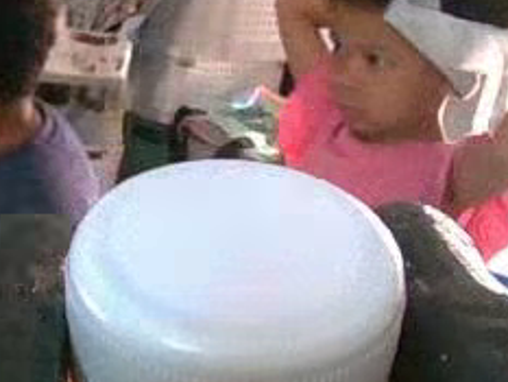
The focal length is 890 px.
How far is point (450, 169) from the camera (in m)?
0.97
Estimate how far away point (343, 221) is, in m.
0.07
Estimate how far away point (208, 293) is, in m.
0.07
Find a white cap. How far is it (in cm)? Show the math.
Location: (232, 328)
Edges: (70, 341), (397, 341)
Size in the image = 397 − 70 = 327 px
Physical size ≈ 2.5 cm
Depth = focal length × physical size ÷ size in the image = 890 × 2.5 ÷ 327 = 6.8 cm
